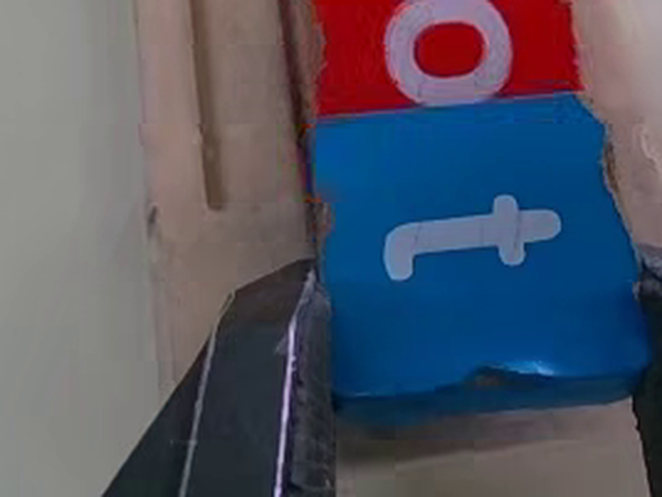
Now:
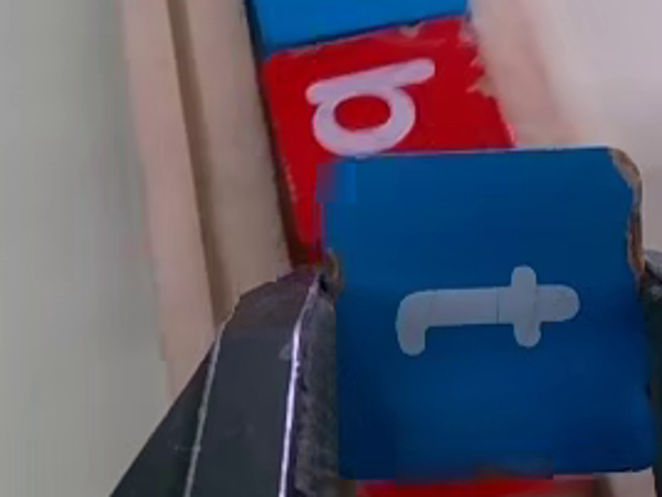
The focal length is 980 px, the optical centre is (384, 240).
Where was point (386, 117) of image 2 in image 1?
out of view
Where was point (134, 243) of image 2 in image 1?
out of view
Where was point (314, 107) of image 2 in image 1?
out of view
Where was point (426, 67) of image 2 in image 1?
out of view
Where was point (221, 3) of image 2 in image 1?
out of view
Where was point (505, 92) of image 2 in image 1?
out of view
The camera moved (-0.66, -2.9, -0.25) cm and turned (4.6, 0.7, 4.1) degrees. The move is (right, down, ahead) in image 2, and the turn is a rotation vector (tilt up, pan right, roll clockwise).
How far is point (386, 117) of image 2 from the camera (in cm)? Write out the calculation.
Same point in image 1: out of view, so can't triangulate
Estimated depth ~ 13.7 cm
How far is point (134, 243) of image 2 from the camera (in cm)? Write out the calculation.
Same point in image 1: out of view, so can't triangulate
Estimated depth ~ 13.9 cm
